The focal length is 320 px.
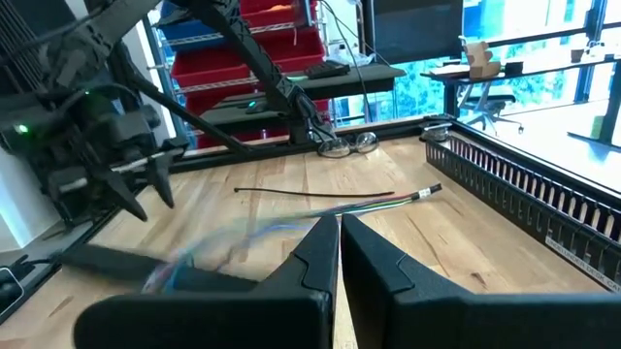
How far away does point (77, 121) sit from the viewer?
0.38m

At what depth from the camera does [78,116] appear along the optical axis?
381 mm

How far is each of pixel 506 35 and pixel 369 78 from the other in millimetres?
3202

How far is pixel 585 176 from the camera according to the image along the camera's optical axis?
0.42m

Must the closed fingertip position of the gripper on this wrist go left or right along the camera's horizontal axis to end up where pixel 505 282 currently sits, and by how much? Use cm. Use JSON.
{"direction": "right", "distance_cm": 17.3}

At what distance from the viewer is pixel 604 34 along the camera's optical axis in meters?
3.28

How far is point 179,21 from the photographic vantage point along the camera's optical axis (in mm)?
2228

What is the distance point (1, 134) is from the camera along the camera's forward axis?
35.4cm

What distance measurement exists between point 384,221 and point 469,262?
119mm

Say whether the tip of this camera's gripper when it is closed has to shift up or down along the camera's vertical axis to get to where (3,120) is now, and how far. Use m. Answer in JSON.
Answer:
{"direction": "up", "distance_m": 0.082}

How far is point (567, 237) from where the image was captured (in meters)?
0.31

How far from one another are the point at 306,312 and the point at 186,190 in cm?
64.6

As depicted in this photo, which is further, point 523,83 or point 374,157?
point 523,83

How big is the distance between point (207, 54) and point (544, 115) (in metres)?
3.54

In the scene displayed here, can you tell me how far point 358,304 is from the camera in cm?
8.0

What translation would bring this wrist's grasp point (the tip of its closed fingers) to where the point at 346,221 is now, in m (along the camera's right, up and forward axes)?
(0.000, 0.005, -0.013)

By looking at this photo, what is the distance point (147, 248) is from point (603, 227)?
0.55 meters

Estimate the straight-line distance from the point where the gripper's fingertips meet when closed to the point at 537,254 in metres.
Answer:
0.32

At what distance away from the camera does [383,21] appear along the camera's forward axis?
10.566 ft

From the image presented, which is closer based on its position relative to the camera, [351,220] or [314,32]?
[351,220]

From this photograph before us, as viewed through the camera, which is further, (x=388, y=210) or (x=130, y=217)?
(x=130, y=217)

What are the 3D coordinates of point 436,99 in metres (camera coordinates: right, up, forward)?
(1.354, 0.839, 3.423)

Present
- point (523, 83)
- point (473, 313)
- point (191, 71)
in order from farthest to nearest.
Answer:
point (523, 83)
point (191, 71)
point (473, 313)

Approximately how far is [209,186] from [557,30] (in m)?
4.25

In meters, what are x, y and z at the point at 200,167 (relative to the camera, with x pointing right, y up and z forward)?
(-0.261, 0.021, 0.738)

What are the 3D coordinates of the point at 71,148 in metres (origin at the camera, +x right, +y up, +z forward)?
(-0.291, 0.033, 0.377)

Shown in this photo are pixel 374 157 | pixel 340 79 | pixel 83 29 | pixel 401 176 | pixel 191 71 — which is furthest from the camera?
pixel 191 71
